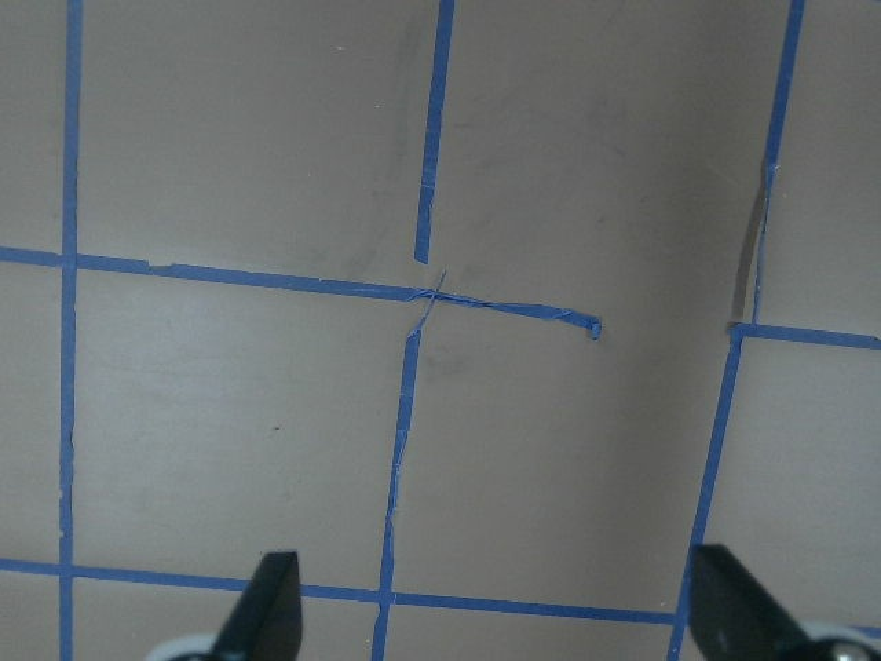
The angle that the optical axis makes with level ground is 80°.
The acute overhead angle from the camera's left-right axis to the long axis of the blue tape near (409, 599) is 6°.
